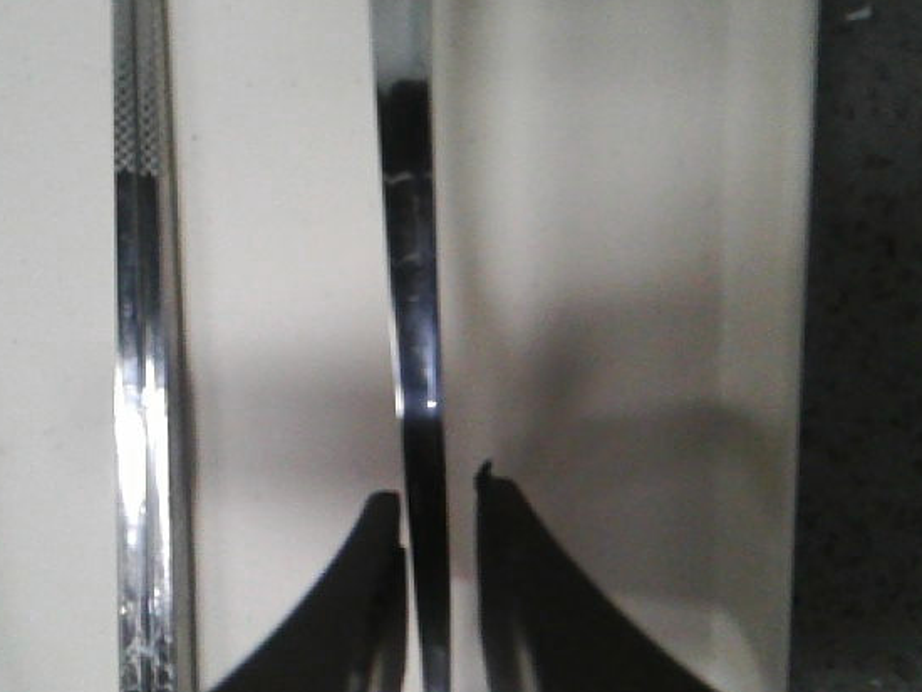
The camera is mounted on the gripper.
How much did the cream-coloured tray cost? I can't tell its price from the photo.
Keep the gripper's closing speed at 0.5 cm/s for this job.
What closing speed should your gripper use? 0.5 cm/s
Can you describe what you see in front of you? I see a close-up of a cream-coloured tray-like surface with long, shiny metallic strips running up and down the view. A dark, speckled surface is on the right. The blurry dark tips of my gripper are at the bottom, on either side of one of the strips.
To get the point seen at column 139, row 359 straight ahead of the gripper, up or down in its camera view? Up.
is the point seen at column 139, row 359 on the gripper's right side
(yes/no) No.
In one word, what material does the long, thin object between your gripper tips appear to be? Metal
